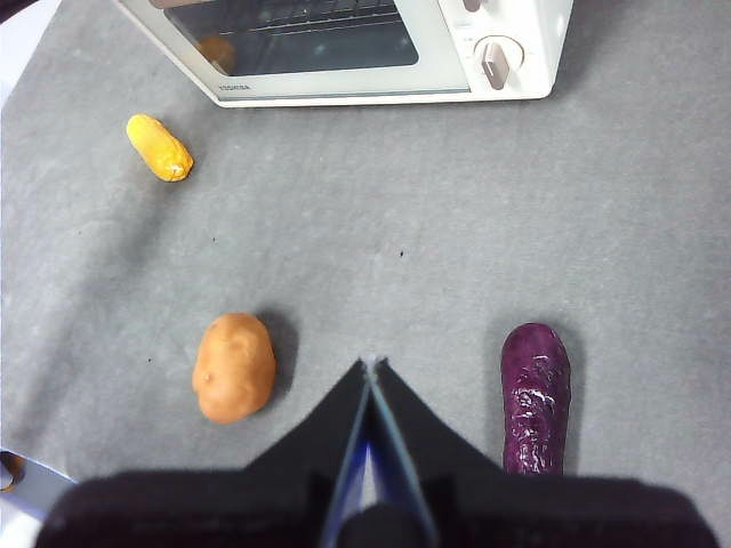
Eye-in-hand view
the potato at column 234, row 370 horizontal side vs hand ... left
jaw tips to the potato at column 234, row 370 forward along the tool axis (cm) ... 23.2
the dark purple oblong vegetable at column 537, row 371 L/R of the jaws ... right
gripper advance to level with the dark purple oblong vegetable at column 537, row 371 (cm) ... 16.3
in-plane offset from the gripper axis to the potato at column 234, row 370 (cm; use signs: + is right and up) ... -10.9, -14.5
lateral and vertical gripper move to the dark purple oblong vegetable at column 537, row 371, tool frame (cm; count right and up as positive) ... 10.2, -10.2
